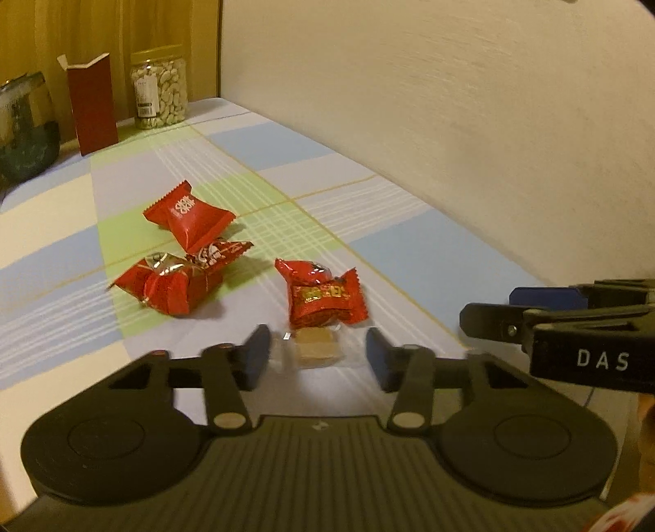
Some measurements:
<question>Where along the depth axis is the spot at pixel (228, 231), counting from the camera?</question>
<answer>about 24.1 cm</answer>
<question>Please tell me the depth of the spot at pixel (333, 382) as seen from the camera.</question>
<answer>about 15.4 cm</answer>
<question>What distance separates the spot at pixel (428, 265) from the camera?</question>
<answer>about 22.9 cm</answer>
